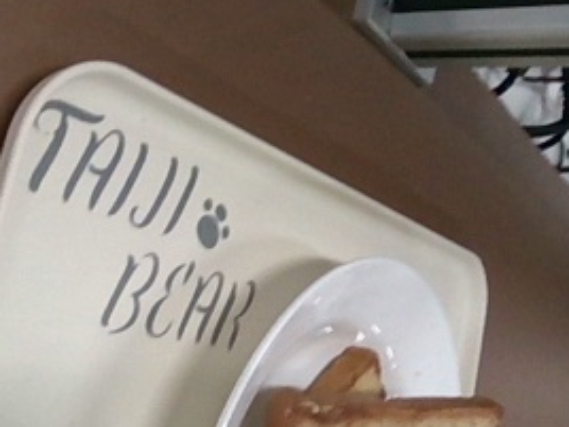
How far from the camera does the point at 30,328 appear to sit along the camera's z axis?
265mm

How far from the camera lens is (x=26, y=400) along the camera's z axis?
0.873 feet

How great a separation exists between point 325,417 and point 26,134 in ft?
0.514

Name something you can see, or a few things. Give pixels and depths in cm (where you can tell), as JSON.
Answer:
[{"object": "plate", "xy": [313, 323]}, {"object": "tray", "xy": [60, 323], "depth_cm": 27.4}]

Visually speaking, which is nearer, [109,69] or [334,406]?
[109,69]

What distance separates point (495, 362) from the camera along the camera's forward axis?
601mm

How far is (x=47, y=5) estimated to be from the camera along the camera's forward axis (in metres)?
0.260

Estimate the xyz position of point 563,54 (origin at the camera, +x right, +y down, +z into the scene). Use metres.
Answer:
(0.134, -0.077, 0.390)

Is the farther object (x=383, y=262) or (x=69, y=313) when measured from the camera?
(x=383, y=262)

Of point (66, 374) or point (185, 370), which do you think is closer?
point (66, 374)

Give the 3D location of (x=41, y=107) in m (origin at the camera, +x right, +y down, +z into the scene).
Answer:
(-0.076, -0.033, 0.255)

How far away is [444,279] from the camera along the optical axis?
0.509 m

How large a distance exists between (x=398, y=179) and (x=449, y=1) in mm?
104

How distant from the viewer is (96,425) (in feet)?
0.956

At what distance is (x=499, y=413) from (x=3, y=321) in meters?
0.224

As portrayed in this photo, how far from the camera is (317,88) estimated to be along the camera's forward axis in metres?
0.389

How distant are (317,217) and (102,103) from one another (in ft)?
0.466

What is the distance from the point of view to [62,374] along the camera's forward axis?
277mm
